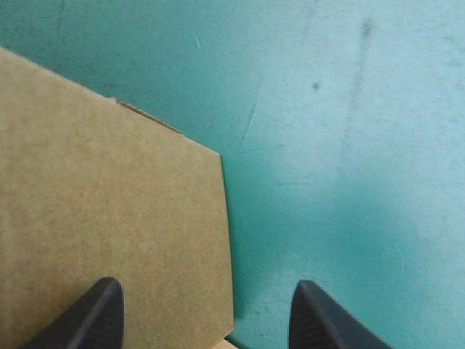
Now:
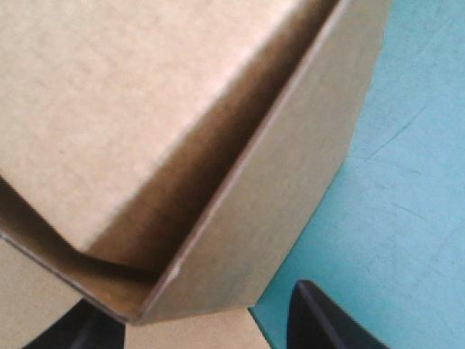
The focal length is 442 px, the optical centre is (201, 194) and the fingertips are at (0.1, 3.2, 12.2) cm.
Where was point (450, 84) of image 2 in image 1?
[270, 54]
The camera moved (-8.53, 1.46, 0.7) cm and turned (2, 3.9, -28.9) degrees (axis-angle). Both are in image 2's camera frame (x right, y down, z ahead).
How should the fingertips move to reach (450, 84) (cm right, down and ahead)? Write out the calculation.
Same point in image 1: (270, 54)
Lens distortion: small
With the camera's turn undone = (270, 54) rotated by (-2, -3.9, 28.9) degrees = (294, 114)
Disparity in x = 294 - 450 = -156 px
Pixels from centre = 294 - 201 = 93 px
Depth = (focal length · move right - pixels from centre · move ahead) / disparity = (442 · (-8.53) - 93 · 0.7) / (-156) = (-3770.26 - 65.1) / (-156) = -3835.36 / (-156) = 24.6 cm
Right of the camera ≈ 13.7 cm
Down from the camera ≈ -6.0 cm
Offset = (right, down, depth) - fingertips = (13.7, -6.0, 24.6) - (0.1, 3.2, 12.2) = (13.6, -9.2, 12.4) cm
Between the fingers? no
